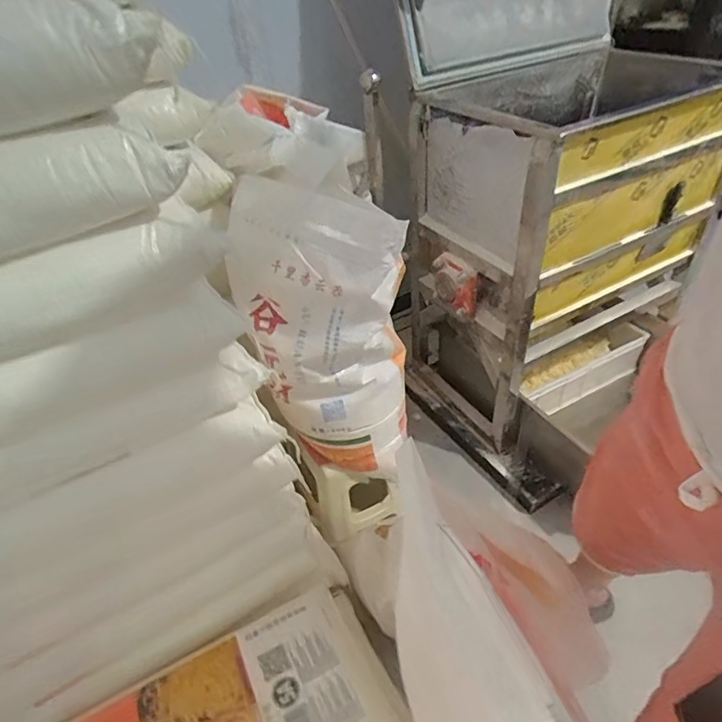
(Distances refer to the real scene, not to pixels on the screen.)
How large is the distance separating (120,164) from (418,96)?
92.7 cm

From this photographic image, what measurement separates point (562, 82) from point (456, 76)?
0.381 meters

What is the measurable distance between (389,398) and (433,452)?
0.493m

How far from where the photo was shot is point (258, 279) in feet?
2.770

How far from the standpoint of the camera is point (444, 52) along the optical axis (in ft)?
3.958

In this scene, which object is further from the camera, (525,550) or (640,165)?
(640,165)

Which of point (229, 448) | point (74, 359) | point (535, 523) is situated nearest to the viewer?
point (74, 359)

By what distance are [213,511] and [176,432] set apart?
7.01 inches

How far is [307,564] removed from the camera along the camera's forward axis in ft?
3.393

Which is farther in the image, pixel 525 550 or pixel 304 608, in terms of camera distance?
pixel 304 608

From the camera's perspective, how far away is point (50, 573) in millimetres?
713

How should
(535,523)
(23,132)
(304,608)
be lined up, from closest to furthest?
(23,132) → (304,608) → (535,523)

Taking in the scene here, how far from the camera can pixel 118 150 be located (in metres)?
0.482

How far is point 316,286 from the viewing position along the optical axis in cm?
82.3

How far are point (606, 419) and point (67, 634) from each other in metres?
1.580

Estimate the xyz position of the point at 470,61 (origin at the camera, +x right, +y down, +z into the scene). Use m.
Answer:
(0.284, -0.773, 1.258)

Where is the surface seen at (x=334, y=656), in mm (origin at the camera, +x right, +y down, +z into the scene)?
(-47, 525, 865)

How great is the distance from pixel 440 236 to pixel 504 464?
66.8 centimetres

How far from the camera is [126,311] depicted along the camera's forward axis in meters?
0.597

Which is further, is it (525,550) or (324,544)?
(324,544)

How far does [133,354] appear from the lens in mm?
643

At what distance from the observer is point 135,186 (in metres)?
0.512

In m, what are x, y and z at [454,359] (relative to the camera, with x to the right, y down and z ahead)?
(0.331, -0.004, 1.724)
